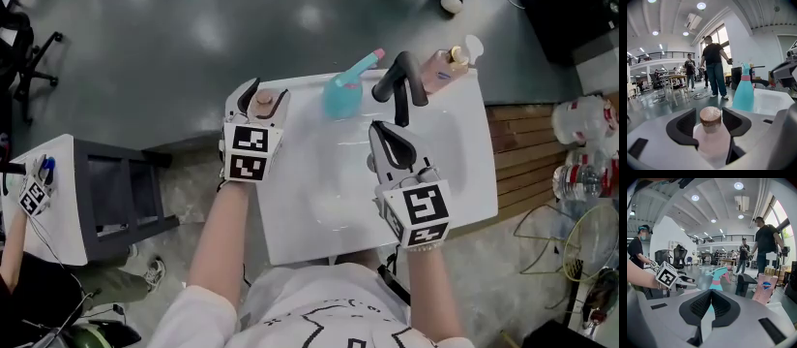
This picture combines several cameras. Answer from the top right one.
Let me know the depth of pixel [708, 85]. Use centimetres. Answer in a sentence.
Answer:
The distance from the camera to pixel [708, 85] is 313.3cm.
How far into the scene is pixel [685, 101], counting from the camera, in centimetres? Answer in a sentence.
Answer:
The distance from the camera to pixel [685, 101] is 119.3cm.
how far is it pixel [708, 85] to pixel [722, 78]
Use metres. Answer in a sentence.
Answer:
Pixel [708, 85] and pixel [722, 78] are 1.936m apart.
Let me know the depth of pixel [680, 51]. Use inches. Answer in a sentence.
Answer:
The range from the camera to pixel [680, 51] is 170.2in.
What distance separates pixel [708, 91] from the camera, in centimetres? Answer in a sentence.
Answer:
Pixel [708, 91] appears at a camera distance of 201.9cm.
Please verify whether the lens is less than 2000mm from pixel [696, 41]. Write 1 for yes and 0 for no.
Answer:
0
